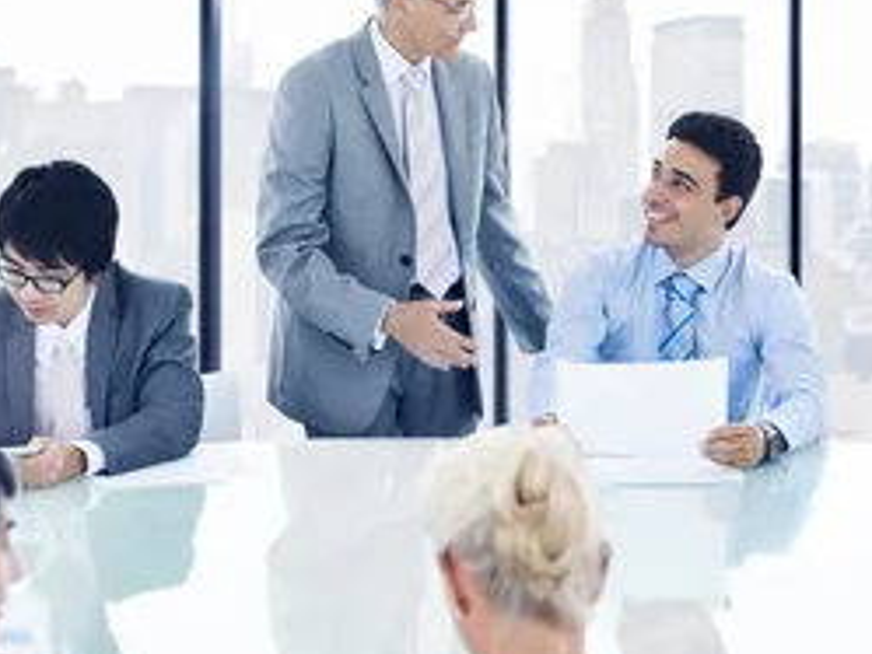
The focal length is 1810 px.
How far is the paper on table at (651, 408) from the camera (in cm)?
341.2
